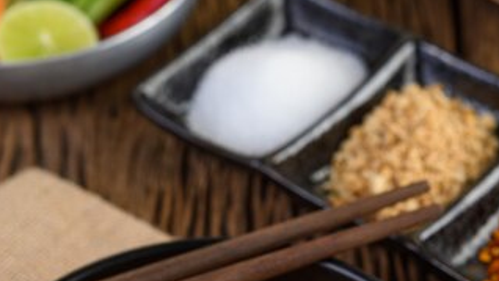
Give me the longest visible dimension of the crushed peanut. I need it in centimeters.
7.1 centimetres
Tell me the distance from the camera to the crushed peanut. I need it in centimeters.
72.5 centimetres
